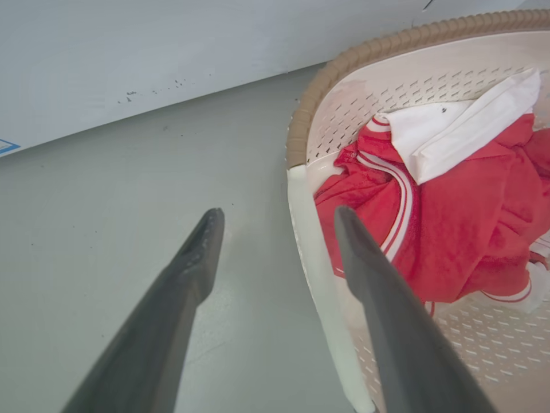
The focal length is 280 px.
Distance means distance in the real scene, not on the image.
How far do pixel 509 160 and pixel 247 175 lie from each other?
26.1 cm

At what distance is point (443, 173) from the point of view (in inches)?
10.37

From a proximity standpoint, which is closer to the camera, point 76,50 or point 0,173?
point 76,50

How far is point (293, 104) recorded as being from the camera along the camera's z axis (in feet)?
1.004

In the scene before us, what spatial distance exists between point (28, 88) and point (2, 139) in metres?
0.089

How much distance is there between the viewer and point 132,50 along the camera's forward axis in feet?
0.645

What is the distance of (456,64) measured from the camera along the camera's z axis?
0.199m

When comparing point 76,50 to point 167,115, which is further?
point 167,115

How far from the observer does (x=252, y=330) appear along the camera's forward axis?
296 mm

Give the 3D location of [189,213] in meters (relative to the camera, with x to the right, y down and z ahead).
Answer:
(-0.090, 0.008, 0.304)

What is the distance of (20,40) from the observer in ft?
0.521

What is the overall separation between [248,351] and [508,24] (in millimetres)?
349

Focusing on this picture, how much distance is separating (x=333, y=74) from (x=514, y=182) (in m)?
0.224

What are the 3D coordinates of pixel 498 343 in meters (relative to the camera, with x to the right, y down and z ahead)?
(0.186, 0.115, 0.221)

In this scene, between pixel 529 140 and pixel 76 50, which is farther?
pixel 529 140

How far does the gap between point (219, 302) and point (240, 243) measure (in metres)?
0.064

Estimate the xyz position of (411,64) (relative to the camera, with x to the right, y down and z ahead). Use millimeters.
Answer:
(97, -101, 189)

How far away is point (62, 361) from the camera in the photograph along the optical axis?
0.277 m

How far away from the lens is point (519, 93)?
239 mm

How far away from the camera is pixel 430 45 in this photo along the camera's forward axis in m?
0.175

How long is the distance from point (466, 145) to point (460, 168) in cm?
2.3
